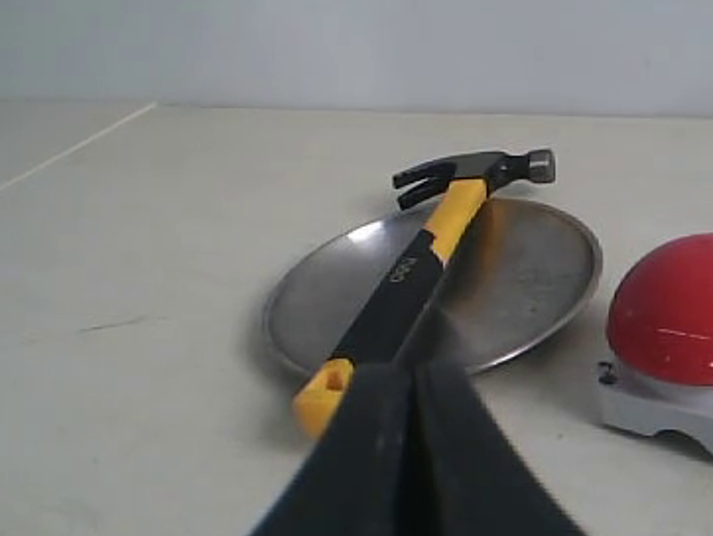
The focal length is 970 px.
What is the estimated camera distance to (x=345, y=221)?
708mm

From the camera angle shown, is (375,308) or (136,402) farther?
(136,402)

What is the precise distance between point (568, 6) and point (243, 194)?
301 mm

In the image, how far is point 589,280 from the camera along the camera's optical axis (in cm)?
52.1

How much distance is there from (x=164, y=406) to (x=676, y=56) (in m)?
0.433

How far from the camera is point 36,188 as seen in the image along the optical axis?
0.939m

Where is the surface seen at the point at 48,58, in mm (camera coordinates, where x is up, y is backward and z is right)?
(250, -1157, -366)

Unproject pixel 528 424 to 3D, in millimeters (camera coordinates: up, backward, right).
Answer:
(-73, -461, 81)

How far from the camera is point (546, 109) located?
31.08 inches

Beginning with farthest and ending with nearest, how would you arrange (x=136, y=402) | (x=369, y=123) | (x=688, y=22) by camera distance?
(x=369, y=123), (x=688, y=22), (x=136, y=402)

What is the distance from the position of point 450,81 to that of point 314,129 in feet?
0.452

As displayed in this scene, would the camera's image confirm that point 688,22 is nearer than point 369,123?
Yes

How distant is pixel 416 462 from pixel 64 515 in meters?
0.441

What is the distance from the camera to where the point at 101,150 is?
0.986 m

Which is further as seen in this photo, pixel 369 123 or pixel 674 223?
pixel 369 123

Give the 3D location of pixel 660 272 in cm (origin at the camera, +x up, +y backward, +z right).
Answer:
(-0.2, -41.7, 13.1)

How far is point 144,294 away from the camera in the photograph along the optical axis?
0.687 m

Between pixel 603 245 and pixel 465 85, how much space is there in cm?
28.5

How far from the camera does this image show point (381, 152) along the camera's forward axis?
2.641 ft

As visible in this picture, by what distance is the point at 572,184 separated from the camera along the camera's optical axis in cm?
66.9

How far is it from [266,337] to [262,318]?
26mm

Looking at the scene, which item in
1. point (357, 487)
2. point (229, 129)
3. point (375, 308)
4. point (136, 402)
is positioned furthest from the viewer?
point (229, 129)

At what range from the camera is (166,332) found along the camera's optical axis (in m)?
0.636
